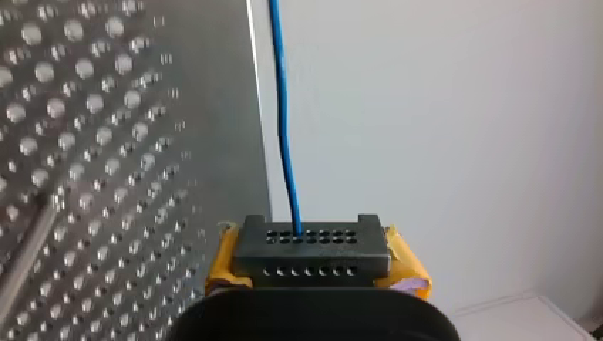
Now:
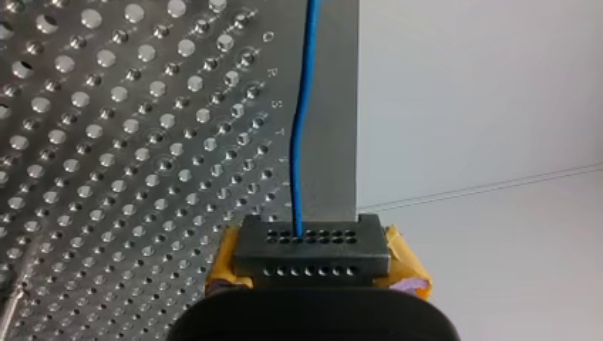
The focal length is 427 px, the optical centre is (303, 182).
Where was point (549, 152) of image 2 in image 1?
[486, 285]
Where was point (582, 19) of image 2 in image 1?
[493, 180]
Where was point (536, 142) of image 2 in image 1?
[473, 278]
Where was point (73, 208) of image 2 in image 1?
out of view
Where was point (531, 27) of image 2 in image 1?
[451, 190]
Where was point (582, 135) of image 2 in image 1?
[511, 269]
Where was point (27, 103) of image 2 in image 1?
out of view
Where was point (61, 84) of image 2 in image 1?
out of view
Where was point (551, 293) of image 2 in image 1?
out of view
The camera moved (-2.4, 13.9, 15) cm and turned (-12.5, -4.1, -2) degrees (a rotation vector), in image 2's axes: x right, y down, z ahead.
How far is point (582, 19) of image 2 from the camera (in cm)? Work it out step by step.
Same point in image 1: (493, 180)
Lens distortion: small
With the camera's turn undone = (493, 180) rotated by (12.5, 4.1, 2) degrees = (538, 91)
Shift in y = 91 - 19 = 72 px
Pixels from centre = 91 - 182 = -91 px
Depth = (focal length · move down - pixels from centre · move ahead) / shift = (427 · 13.9 - (-91) · 15) / 72 = (5935.3 - (-1365)) / 72 = 7300.3 / 72 = 101.4 cm
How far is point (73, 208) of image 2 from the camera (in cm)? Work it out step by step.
Same point in image 1: out of view, so can't triangulate
Estimated depth ≈ 27.0 cm
